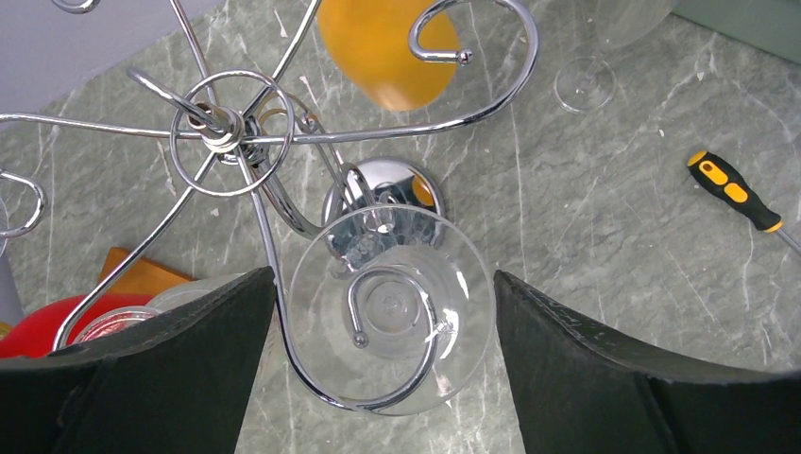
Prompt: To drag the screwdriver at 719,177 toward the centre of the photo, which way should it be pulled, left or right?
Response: Left.

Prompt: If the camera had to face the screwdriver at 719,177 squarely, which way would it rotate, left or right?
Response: Right.

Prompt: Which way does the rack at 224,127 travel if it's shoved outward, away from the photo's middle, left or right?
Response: Left.

